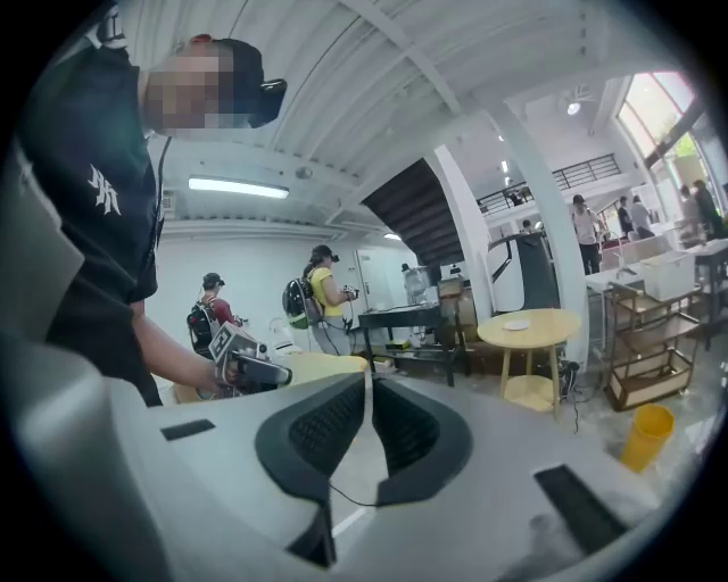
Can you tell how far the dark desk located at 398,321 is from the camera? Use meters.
1.443 m

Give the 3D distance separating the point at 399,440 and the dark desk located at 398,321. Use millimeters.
1409 mm

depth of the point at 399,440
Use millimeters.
73 mm

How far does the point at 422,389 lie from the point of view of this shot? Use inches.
3.1 in

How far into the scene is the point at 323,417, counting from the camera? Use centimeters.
6.9 cm

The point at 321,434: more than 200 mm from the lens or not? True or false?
false

